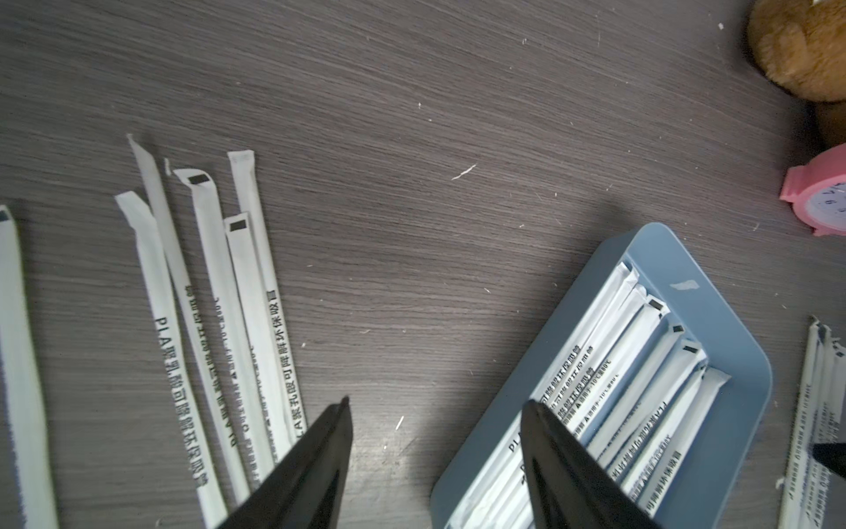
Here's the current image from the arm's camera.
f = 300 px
so is the blue-grey storage box located at (650, 248) left of the tool tip or what
Answer in JSON.
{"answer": false}

How far does the blue-grey storage box located at (650, 248) lie from the point of view of this shot? Give it in cm. Answer in JSON.
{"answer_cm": 23.6}

